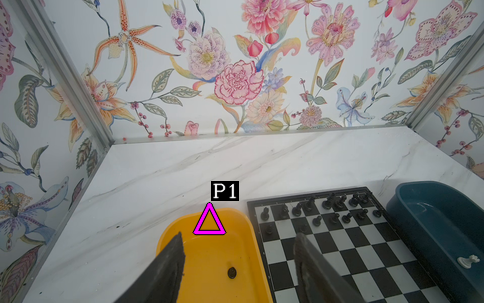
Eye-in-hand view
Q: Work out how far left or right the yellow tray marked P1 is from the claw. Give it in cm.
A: Left by 5.6 centimetres
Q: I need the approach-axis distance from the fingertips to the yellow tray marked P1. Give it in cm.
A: 17.7 centimetres
